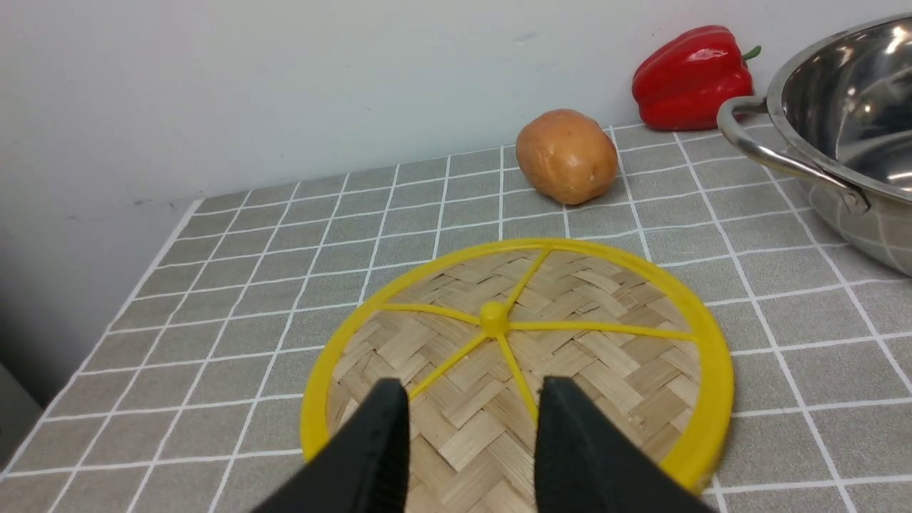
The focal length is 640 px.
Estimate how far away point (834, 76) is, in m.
0.43
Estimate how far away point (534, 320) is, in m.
0.33
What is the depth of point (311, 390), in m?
0.34
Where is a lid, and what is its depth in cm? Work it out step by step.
Location: (569, 313)
Edge pixels: (309, 375), (734, 375)
Size in the image = 734 - 309 = 425 px
True size: about 21.7 cm
Distance from the camera = focal length * true size / size in the image = 640 * 21.7 / 425 = 32.7 cm
